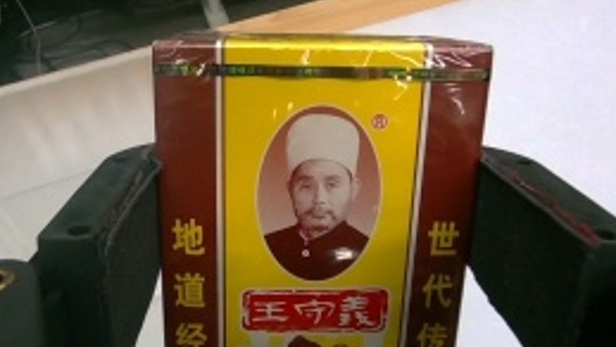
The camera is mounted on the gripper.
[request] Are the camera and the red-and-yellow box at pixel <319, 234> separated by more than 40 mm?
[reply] yes
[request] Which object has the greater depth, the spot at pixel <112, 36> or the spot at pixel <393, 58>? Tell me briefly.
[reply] the spot at pixel <112, 36>
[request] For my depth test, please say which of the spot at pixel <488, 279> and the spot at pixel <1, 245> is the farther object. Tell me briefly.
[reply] The spot at pixel <1, 245> lies farther out.
